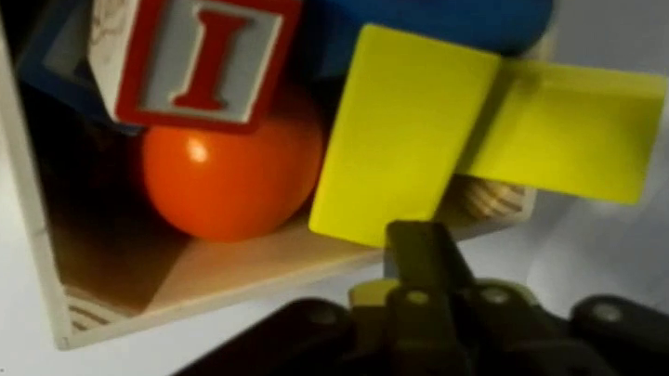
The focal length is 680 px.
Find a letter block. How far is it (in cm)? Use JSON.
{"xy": [195, 15], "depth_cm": 11.5}
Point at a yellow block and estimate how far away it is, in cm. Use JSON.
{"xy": [418, 80], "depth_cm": 14.3}
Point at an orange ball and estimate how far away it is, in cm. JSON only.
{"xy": [229, 182], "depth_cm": 15.7}
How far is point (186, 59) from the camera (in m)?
0.119
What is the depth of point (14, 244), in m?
0.200
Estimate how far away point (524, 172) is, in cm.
16.6
